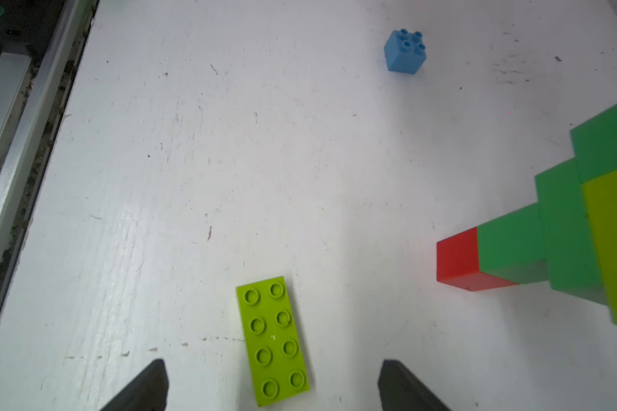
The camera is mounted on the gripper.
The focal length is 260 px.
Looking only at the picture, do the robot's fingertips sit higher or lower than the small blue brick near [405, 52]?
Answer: Lower
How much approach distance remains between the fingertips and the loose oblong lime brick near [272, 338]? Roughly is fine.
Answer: 50 mm
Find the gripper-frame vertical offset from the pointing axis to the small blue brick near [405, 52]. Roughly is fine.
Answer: Up: 120 mm
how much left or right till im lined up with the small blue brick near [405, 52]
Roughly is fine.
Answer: Right: 133 mm
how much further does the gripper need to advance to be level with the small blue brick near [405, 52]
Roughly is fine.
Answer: 246 mm
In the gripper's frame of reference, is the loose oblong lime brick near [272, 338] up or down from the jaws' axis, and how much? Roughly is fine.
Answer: Down: 38 mm
